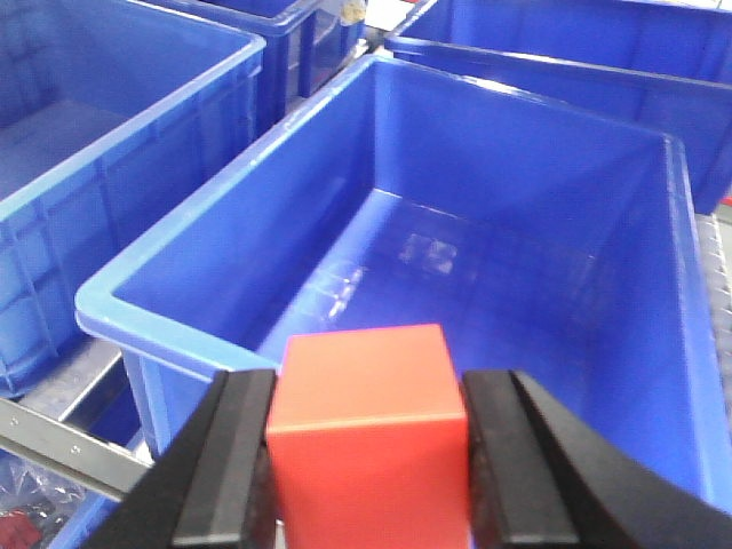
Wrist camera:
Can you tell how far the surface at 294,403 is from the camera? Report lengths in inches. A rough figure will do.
about 4 in
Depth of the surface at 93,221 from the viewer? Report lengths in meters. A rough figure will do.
about 0.45 m
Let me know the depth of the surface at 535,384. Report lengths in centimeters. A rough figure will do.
about 10 cm
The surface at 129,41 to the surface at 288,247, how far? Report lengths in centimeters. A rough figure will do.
about 35 cm
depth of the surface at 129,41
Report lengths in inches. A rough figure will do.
about 27 in
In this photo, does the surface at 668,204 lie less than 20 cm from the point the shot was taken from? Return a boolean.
false
